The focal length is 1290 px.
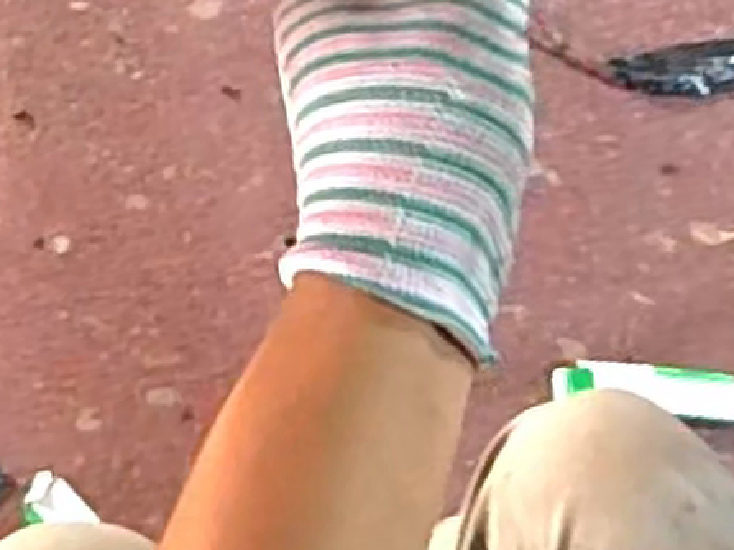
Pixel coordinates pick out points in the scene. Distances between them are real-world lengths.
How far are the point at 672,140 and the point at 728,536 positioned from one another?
0.91 metres

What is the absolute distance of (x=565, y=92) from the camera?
1.48 m

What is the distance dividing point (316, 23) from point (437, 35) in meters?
0.04

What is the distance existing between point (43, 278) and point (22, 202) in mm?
97

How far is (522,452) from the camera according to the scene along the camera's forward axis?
665 millimetres

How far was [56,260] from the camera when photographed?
1275mm

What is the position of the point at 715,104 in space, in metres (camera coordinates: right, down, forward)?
(0.390, -0.194, 1.497)

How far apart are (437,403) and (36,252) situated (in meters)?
1.01

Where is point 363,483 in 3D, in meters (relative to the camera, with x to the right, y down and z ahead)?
(-0.001, 0.053, 0.329)

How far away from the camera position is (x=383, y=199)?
0.32 m

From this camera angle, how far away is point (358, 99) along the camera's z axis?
1.085 feet

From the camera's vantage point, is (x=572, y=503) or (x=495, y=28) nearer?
(x=495, y=28)

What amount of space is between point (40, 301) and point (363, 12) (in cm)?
97.4

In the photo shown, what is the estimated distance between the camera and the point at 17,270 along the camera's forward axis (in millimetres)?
1272

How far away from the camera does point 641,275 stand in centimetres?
139.5

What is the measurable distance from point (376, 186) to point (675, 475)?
346mm

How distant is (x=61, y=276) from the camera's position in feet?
4.15

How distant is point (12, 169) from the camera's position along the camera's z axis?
132.6 cm

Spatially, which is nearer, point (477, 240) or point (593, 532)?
point (477, 240)

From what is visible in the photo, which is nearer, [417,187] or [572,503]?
[417,187]

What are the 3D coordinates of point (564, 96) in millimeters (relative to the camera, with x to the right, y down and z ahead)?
(220, -202, 1479)
